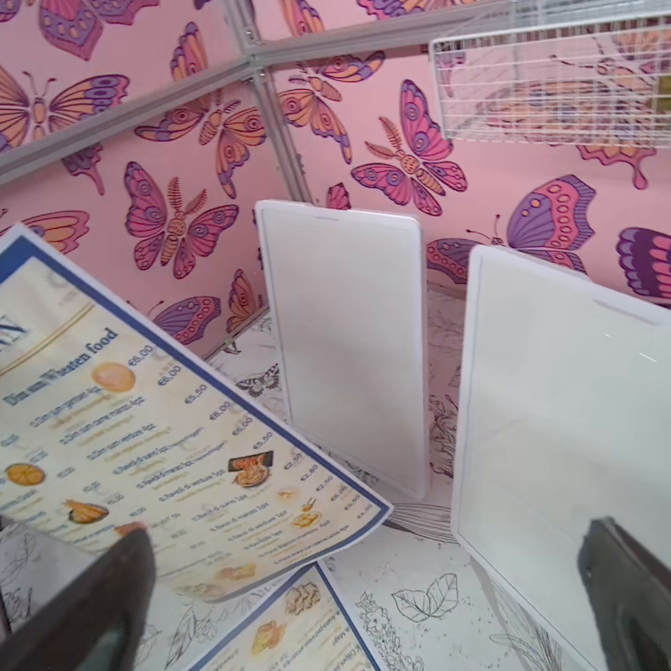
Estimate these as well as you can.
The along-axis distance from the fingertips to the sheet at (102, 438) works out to 5 inches.
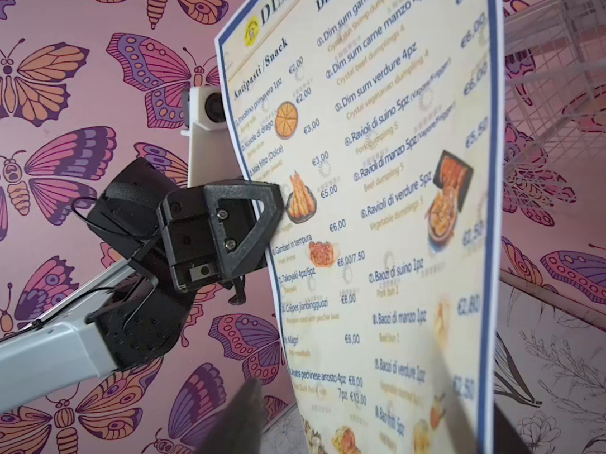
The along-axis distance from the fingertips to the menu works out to 4 inches.
